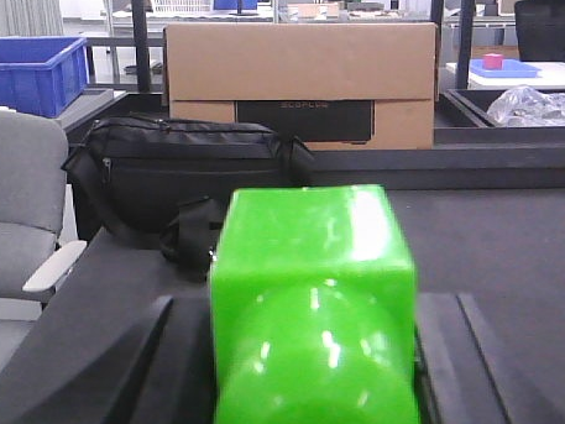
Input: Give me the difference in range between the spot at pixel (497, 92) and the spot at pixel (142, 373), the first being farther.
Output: about 180.6 centimeters
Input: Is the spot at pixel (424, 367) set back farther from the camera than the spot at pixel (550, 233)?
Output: no
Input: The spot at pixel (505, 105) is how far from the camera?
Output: about 172.2 centimeters
